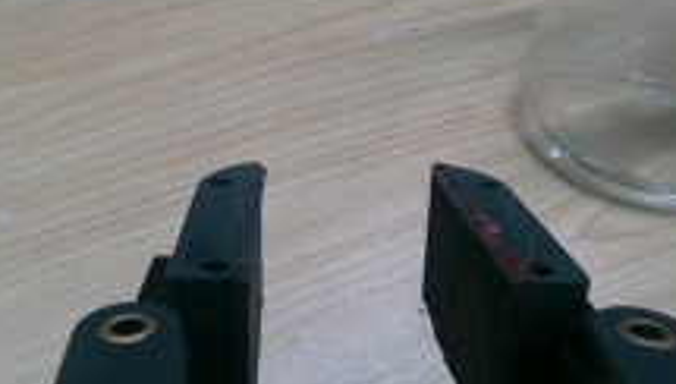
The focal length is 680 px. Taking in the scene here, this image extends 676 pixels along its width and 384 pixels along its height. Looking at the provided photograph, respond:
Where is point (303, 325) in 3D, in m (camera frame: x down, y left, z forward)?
(0.032, 0.009, 0.165)

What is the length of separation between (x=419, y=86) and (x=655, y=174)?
0.079 meters

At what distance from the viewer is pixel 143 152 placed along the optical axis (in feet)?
0.663

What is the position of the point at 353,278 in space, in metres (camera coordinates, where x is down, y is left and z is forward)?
(0.022, -0.004, 0.177)

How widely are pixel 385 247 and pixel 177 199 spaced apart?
0.195 ft

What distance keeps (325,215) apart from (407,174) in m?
0.031

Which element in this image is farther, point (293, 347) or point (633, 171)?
point (633, 171)

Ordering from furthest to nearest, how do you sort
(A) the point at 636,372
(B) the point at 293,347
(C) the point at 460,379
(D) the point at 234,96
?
1. (D) the point at 234,96
2. (B) the point at 293,347
3. (C) the point at 460,379
4. (A) the point at 636,372

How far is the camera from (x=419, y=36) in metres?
0.261

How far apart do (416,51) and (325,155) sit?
0.225 feet

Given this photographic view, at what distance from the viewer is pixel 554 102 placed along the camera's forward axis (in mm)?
205

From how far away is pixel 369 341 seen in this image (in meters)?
0.165

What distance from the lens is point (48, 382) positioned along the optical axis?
14.7 cm

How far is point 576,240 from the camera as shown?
7.66 inches

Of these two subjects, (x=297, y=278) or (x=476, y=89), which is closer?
(x=297, y=278)

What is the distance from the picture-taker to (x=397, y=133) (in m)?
0.219

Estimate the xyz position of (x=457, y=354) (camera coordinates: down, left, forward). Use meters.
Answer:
(0.022, -0.016, 0.093)

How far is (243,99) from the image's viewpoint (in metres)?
0.225

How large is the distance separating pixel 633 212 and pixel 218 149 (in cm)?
12.3

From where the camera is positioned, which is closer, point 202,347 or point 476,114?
point 202,347

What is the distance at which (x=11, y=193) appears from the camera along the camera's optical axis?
18.5cm

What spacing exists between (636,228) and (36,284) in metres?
0.164

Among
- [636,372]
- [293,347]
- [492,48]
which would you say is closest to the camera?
[636,372]
